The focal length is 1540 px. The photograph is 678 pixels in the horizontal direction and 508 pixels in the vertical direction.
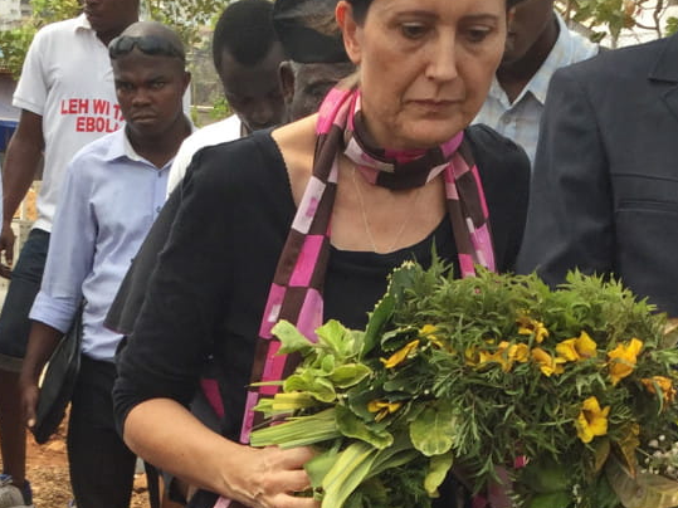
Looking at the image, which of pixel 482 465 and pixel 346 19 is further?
pixel 346 19

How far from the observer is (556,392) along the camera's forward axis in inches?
78.4

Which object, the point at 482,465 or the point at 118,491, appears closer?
the point at 482,465

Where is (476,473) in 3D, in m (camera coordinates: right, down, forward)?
(0.18, 0.29, 2.05)

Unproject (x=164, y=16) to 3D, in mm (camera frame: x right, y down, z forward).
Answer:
(-1997, -2708, 17484)

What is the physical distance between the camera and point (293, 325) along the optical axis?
2336 mm

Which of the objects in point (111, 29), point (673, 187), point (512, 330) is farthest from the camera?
point (111, 29)

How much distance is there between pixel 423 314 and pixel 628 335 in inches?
10.8

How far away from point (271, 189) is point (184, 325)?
25 cm

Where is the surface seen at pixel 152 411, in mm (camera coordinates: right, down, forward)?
(-290, 246, 2378)

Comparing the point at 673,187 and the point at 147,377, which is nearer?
the point at 147,377

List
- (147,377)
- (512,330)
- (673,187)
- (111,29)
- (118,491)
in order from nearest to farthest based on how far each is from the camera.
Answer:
(512,330)
(147,377)
(673,187)
(118,491)
(111,29)

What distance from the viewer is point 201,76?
2185 cm

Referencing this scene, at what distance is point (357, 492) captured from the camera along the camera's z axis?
78.6 inches

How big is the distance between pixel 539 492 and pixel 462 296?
0.29 meters

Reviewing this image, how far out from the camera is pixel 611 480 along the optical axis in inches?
80.3

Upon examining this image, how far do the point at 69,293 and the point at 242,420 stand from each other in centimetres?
313

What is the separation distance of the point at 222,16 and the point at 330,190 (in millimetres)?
2729

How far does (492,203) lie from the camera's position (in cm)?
262

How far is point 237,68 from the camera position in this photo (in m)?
4.95

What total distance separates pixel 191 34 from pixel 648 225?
15207 millimetres

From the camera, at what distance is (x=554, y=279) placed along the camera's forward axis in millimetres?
2706

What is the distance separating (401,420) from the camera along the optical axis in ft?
6.57
